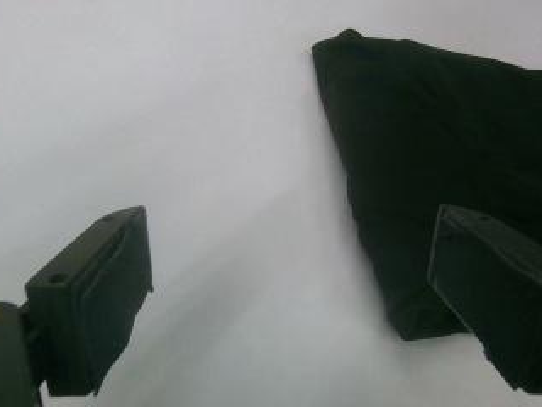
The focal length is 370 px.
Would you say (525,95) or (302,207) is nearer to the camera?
(302,207)

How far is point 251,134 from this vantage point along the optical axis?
19.6 cm

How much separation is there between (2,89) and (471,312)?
0.713 ft

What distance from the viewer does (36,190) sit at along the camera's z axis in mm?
153

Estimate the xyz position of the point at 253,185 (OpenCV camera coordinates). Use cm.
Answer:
(-0.9, -0.9, 17.9)

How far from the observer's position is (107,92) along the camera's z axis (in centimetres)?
19.0

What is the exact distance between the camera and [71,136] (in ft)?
0.56

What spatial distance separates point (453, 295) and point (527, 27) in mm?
350

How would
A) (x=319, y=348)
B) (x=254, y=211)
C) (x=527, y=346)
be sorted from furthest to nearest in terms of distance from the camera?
(x=254, y=211)
(x=319, y=348)
(x=527, y=346)

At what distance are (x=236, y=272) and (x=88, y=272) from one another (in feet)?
0.29

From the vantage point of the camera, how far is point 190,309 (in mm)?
142

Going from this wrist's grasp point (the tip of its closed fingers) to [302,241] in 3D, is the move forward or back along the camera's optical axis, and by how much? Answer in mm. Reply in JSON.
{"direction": "forward", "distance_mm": 55}

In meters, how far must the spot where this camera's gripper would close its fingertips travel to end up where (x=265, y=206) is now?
0.06

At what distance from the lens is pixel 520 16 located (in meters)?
0.34

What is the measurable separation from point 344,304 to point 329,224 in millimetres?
38

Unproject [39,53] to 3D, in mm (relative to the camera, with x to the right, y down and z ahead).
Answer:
(-126, -82, 194)

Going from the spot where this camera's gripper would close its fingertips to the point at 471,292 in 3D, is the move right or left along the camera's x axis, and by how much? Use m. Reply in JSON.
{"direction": "right", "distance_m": 0.039}

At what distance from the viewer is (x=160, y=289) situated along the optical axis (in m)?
0.14

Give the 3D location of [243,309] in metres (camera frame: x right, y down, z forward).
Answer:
(-0.011, 0.042, 0.146)

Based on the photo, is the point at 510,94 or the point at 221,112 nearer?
the point at 221,112

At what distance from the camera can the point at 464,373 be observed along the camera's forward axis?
0.500 ft

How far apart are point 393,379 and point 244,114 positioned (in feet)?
0.48

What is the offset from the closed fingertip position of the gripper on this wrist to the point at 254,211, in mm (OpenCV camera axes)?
(-12, -4, 58)

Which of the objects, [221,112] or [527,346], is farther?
[221,112]

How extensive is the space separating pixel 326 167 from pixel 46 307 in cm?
15.4

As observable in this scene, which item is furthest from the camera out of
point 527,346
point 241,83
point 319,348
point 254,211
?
point 241,83

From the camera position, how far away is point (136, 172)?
0.553 feet
